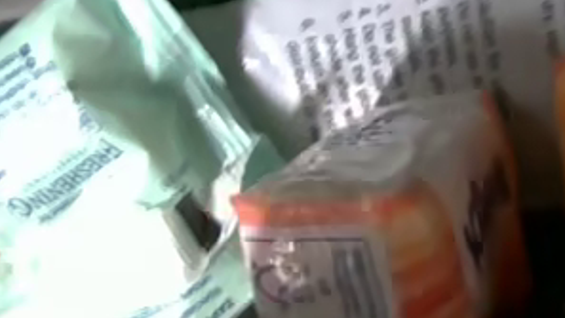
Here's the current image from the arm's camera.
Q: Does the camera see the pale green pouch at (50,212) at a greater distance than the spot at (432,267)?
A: Yep
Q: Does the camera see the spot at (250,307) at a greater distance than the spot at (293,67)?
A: Nope
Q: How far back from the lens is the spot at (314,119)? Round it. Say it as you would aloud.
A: Five inches
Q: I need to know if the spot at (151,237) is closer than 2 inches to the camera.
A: Nope
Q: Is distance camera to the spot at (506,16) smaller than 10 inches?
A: Yep
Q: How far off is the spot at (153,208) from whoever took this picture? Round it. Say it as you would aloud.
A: Four inches
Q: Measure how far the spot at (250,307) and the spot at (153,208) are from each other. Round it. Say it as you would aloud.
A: One inch
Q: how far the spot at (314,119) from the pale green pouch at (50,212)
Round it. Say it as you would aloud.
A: Two inches
